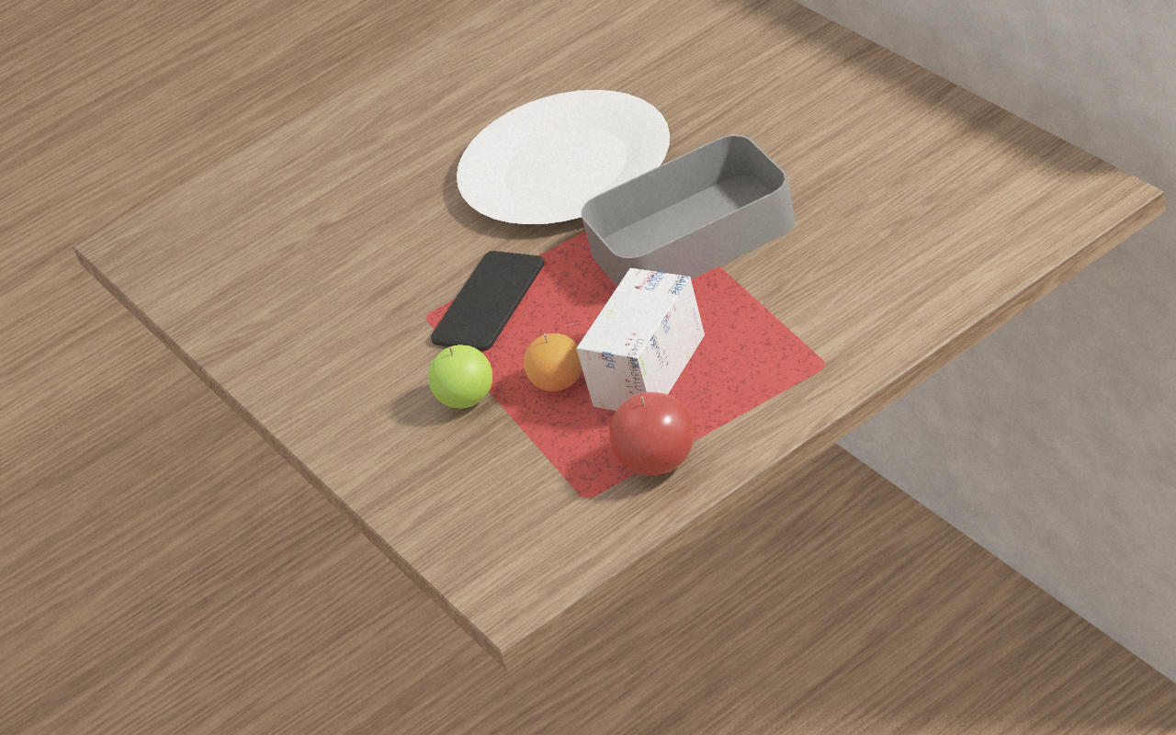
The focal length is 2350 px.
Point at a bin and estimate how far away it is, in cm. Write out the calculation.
Pixel: (691, 211)
Opposite edges: (594, 260), (783, 171)
Size in the image = sqrt((783 - 594)^2 + (260 - 171)^2) = 209 px
Real size ≈ 22.4 cm
Depth = focal length * real size / size in the image = 2350 * 22.4 / 209 = 251.9 cm
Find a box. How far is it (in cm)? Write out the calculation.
Pixel: (640, 338)
Opposite edges: (598, 407), (685, 275)
Size in the image = sqrt((685 - 598)^2 + (407 - 275)^2) = 158 px
Real size ≈ 15.9 cm
Depth = focal length * real size / size in the image = 2350 * 15.9 / 158 = 236.5 cm
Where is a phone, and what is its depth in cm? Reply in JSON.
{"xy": [488, 300], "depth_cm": 252.5}
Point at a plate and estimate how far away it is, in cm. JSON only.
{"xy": [560, 154], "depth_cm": 270.4}
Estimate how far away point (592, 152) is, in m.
2.693
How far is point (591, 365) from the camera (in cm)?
232.7
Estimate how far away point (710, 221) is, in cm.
255.1
